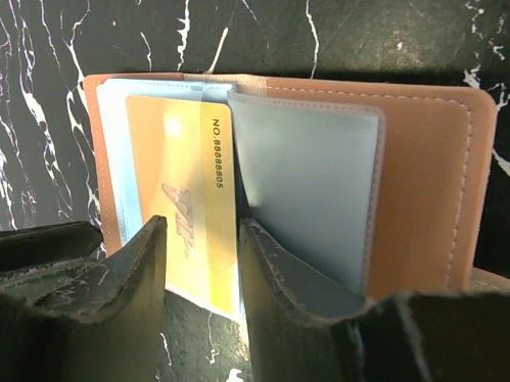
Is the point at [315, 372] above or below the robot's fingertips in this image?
Below
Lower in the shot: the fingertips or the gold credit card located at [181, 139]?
The fingertips
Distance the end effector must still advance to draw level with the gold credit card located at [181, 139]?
Approx. 23 mm
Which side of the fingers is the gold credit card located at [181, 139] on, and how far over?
Left 8 mm
